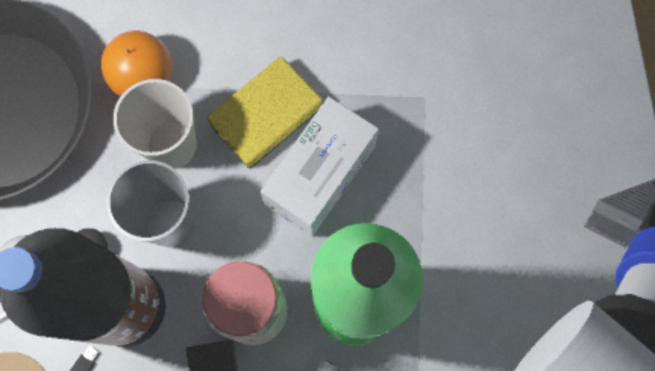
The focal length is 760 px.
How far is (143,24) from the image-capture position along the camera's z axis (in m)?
0.900

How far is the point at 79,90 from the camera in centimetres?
86.8

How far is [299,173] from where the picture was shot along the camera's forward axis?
787 millimetres

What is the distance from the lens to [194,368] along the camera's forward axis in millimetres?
778

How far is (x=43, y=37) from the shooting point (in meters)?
0.881

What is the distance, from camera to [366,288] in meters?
0.535

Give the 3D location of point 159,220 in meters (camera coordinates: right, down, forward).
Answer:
(-0.187, 0.039, 0.839)

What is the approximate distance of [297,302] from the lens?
82.2 cm

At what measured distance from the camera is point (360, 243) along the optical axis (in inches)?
22.09

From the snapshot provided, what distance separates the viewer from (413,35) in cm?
89.8
